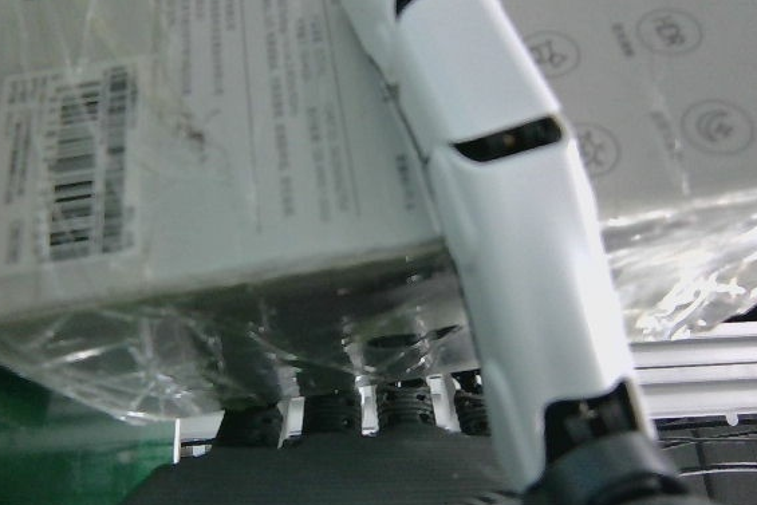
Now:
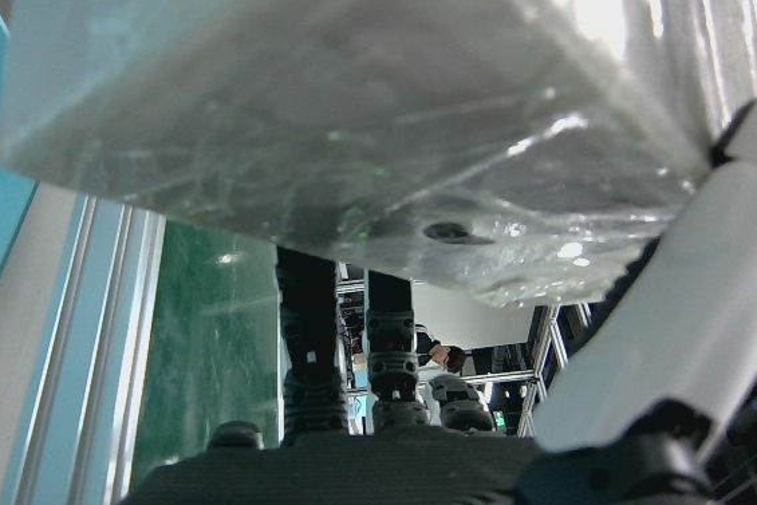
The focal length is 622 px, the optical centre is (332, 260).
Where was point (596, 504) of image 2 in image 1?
on the gripper
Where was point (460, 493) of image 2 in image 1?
on the gripper
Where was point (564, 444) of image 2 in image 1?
moved
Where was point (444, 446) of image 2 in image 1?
on the gripper
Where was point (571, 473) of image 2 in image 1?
on the gripper
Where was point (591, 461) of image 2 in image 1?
on the gripper
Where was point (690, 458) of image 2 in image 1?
on the gripper
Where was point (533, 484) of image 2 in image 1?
on the gripper
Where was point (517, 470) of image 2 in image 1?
on the gripper
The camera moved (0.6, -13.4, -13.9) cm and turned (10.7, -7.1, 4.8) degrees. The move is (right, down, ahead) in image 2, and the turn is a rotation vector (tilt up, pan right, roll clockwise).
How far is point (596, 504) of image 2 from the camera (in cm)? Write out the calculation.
In image 1: it moves with the camera, so can't triangulate
Depth ≈ 7.7 cm
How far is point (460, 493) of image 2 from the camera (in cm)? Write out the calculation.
In image 1: it moves with the camera, so can't triangulate
Depth ≈ 8.7 cm
